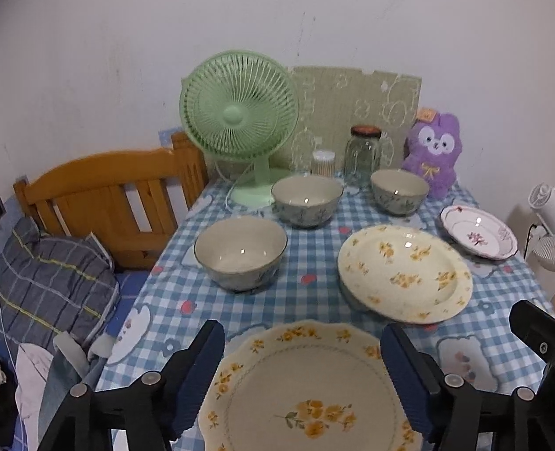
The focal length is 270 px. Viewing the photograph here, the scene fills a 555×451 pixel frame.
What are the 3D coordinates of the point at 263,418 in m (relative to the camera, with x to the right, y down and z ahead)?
(-0.018, 0.188, 0.218)

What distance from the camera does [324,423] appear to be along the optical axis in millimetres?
210

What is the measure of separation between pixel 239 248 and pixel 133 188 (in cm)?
56.2

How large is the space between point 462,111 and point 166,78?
2.532 feet

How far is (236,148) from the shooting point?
473 millimetres

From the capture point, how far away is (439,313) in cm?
27.2

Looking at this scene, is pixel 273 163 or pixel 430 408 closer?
pixel 430 408

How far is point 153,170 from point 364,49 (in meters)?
0.63

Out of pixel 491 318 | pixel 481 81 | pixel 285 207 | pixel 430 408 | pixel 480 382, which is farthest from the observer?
pixel 481 81

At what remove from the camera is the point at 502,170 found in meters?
0.61

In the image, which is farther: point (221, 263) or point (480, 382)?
point (221, 263)

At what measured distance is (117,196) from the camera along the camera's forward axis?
77.2 centimetres

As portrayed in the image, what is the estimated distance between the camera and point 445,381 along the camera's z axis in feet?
0.20

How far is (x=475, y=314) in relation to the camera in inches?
11.53

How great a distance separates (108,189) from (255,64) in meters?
0.65

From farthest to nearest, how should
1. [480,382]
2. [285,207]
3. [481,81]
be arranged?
[481,81], [285,207], [480,382]

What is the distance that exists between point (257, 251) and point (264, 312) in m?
0.09

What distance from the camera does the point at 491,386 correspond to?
0.20m

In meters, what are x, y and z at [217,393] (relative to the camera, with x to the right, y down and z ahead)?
(-0.063, 0.163, 0.226)

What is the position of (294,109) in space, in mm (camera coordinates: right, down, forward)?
(27, -202, 439)

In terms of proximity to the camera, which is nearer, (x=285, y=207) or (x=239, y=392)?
(x=239, y=392)

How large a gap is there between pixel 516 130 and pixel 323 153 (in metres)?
0.60

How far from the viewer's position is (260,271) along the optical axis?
319 millimetres
